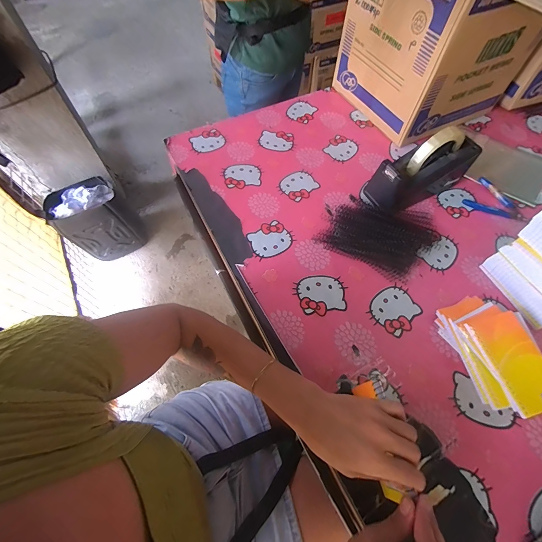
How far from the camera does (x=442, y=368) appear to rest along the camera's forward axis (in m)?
0.440

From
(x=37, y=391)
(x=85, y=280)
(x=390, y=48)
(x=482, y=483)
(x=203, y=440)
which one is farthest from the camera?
(x=85, y=280)

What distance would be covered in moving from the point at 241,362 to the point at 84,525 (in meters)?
0.209

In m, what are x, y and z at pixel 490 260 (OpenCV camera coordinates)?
(0.385, -0.018, 0.500)

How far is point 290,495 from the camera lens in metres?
0.463

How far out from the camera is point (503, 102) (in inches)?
29.47

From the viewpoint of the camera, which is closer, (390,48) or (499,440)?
(499,440)

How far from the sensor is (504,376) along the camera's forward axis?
392 mm

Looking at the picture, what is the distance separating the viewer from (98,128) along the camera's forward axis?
2.130 metres

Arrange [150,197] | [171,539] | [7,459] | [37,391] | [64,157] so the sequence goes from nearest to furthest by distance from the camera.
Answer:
1. [7,459]
2. [37,391]
3. [171,539]
4. [64,157]
5. [150,197]

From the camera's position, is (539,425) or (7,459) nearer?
(7,459)

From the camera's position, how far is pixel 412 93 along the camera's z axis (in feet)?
1.927

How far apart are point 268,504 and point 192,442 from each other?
155mm

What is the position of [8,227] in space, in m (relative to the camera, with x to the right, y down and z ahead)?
(-0.916, -0.151, 0.998)

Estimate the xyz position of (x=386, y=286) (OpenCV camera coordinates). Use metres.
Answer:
(0.203, 0.028, 0.501)

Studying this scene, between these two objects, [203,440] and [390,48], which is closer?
[203,440]

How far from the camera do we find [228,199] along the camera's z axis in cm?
59.2

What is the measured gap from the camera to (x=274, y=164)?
0.650 meters

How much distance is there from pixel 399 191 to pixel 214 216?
354 mm

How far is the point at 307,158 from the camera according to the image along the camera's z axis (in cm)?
65.8

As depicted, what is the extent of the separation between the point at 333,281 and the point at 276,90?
74.2 cm

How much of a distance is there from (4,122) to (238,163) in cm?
106.1

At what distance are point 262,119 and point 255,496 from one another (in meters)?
0.797
